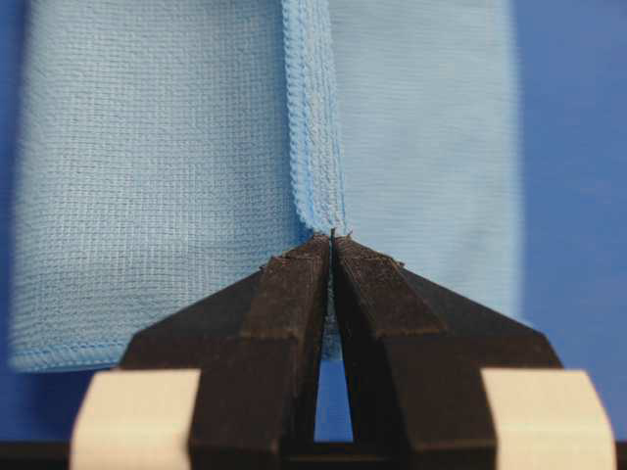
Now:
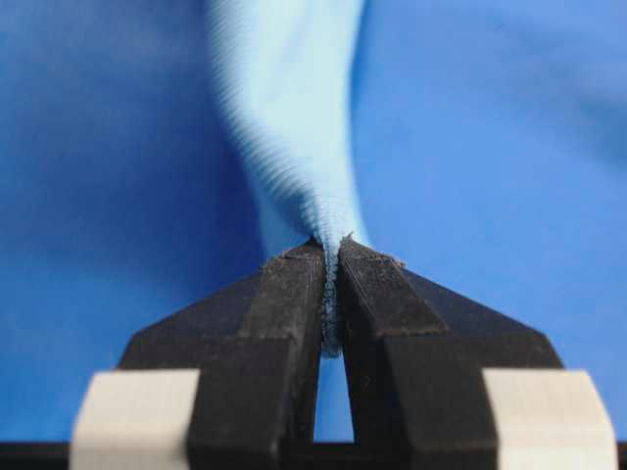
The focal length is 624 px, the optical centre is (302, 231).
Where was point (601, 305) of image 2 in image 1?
out of view
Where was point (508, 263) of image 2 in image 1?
[577, 183]
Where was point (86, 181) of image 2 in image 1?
out of view
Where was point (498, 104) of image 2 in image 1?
out of view
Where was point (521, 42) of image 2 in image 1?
out of view
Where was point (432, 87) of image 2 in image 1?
out of view
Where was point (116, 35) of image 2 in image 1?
out of view
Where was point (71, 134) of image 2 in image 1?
out of view
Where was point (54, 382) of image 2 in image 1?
out of view
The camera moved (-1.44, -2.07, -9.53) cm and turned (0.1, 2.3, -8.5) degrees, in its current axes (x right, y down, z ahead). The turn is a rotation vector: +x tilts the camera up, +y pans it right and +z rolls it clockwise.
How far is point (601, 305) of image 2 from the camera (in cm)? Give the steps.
Same point in image 1: out of view, so can't triangulate
Depth ~ 34.5 cm
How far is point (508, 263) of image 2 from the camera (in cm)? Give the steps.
Same point in image 1: (577, 183)
Lens distortion: small
Corrected for the turn = (577, 183) rotated by (-0.1, -2.3, 8.5) degrees = (552, 224)
Disparity in x = 552 - 508 = 44 px
Pixels from centre = 552 - 302 = 250 px
Depth = (focal length * move right - pixels from centre * move ahead) / disparity = (624 * (-1.44) - 250 * (-9.53)) / 44 = (-898.56 - (-2382.5)) / 44 = 1483.94 / 44 = 33.7 cm
